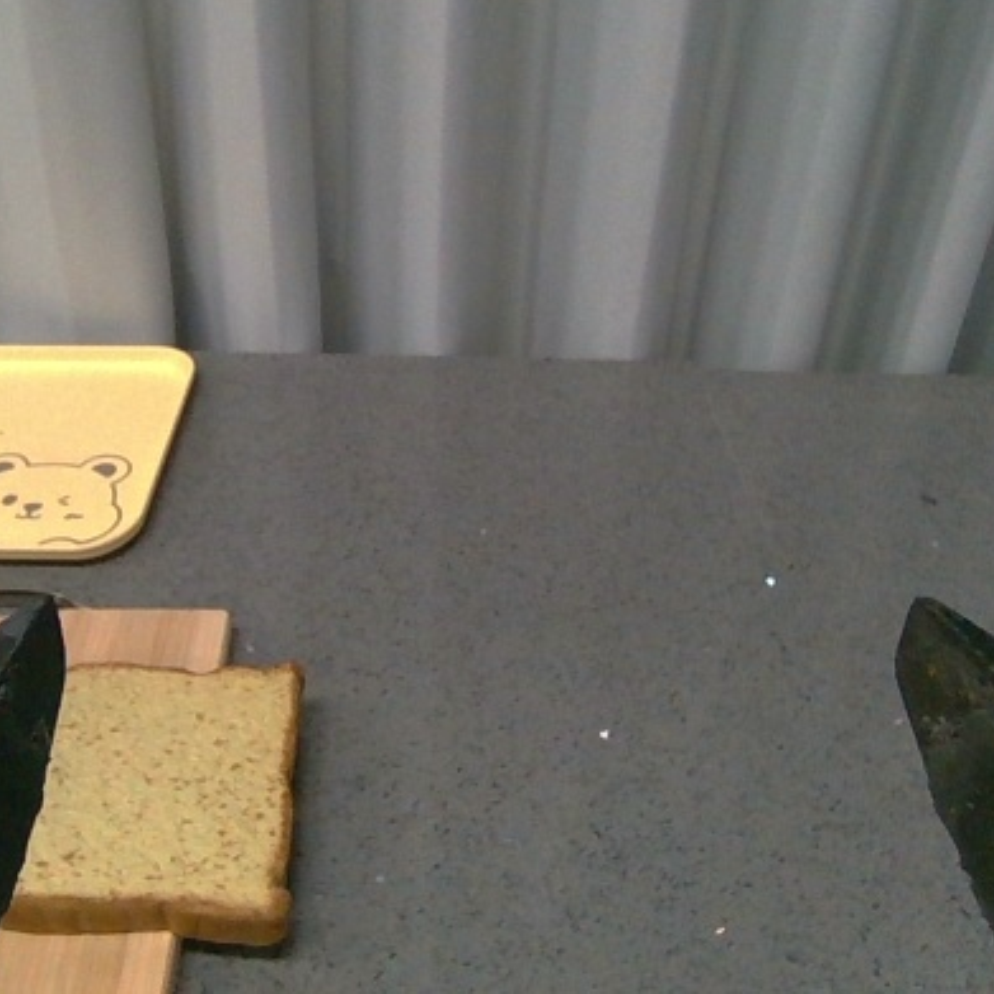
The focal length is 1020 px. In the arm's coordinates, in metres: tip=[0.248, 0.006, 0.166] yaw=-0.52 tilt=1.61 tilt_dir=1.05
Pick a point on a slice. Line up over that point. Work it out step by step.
Slice: pixel (163, 822)
Going straight down, the gripper lands: below the image
Offset right in the image: about -0.096 m
Offset up in the image: about 0.181 m
Image right, in the arm's axes = (cos(yaw), sin(yaw)) = (cos(-0.52), sin(-0.52)) = (0.868, -0.497)
Image up, in the arm's axes = (-sin(yaw), cos(yaw)) = (0.497, 0.868)
Move = offset right * image right + offset up * image up = -0.096 * (0.868, -0.497) + 0.181 * (0.497, 0.868) = (0.007, 0.205) m
Target = tip + move = (0.248, 0.006) + (0.007, 0.205) = (0.255, 0.211) m
Distance to move = sqrt(0.007^2 + 0.205^2) = 0.205 m
Lined up before moving (within 0.02 m)? 0.205 >= 0.02, so no
